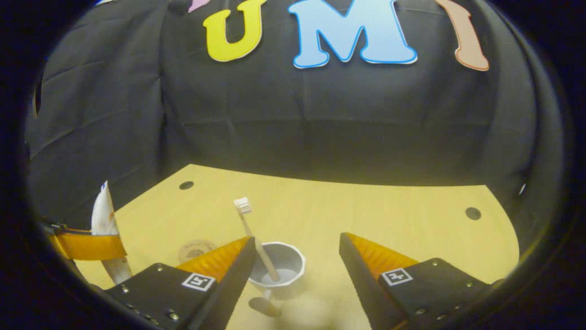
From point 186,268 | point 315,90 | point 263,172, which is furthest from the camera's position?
point 263,172

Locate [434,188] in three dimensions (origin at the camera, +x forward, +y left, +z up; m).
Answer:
(0.394, -0.398, -0.082)

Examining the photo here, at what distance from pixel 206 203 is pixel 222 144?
36.7 centimetres

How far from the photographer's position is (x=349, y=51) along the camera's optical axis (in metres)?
0.390

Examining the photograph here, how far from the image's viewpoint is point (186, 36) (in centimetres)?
55.3

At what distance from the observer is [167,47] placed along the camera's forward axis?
1.906ft

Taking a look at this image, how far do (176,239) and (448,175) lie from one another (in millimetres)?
765

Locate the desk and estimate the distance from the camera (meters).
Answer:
(384, 217), 0.344 meters

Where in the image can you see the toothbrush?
(267, 262)

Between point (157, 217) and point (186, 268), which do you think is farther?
point (157, 217)

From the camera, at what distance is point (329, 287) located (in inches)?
8.38

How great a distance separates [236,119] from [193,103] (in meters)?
0.286

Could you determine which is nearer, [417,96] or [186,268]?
[186,268]

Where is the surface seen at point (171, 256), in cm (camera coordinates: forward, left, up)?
(26.5, 25.0, -21.8)

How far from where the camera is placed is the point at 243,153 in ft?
2.317

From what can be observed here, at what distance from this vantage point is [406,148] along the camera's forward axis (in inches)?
17.55

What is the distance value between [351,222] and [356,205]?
6.3cm

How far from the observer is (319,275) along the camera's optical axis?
0.786 feet

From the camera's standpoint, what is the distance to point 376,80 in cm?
39.9
